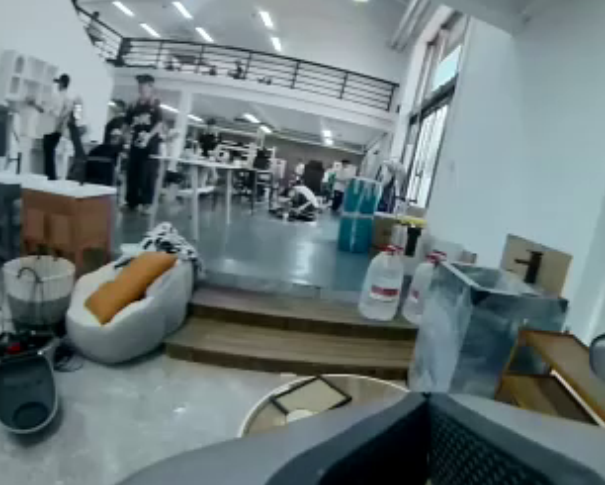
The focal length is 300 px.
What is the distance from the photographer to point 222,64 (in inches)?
273.82

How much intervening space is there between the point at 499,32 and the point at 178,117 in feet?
23.395

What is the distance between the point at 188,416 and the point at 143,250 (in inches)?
44.59

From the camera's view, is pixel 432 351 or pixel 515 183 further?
pixel 515 183

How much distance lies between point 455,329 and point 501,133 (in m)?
1.631

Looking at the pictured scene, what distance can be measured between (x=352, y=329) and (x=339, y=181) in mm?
5523

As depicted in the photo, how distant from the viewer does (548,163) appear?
1.228 m

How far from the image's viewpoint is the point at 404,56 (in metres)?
6.439

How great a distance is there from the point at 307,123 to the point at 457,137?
527.6 centimetres

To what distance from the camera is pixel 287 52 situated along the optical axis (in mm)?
6728

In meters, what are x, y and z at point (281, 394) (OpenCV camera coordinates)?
(-0.085, 0.461, 0.893)

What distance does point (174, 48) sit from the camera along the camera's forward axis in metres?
6.820

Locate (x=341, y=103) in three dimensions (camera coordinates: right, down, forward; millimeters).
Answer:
(762, -3301, 6829)

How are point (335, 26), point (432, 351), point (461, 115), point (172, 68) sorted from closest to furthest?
point (432, 351), point (461, 115), point (335, 26), point (172, 68)

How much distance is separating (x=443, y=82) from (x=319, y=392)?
525.0 cm

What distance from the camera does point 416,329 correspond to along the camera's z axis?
191.4 cm

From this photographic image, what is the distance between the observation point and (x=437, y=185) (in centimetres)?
306.1

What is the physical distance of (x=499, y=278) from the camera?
1343mm

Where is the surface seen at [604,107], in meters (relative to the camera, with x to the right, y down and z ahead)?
(1.313, -0.667, 0.828)

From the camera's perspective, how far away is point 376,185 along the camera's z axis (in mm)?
3421

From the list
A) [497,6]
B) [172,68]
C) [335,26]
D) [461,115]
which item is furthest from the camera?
[172,68]

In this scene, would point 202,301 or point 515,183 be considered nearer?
point 515,183

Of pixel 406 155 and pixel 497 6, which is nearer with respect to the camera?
pixel 497 6
